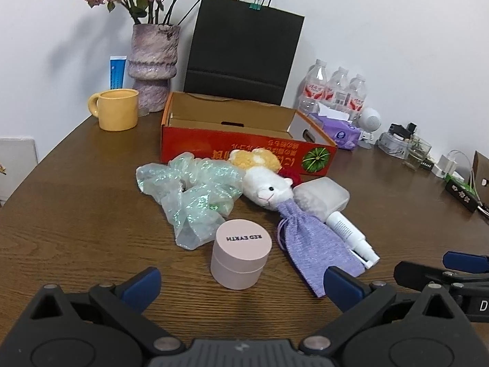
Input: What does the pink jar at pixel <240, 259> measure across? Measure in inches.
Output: About 2.1 inches
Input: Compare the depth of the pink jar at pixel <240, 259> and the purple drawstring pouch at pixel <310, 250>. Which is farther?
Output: The purple drawstring pouch
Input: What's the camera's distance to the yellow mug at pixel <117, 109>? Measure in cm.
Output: About 47.2 centimetres
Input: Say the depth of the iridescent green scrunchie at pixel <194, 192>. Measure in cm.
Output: About 30.1 centimetres
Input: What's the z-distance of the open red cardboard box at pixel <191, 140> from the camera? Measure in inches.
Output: About 16.1 inches
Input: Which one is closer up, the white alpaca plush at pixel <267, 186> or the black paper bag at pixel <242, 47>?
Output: The white alpaca plush
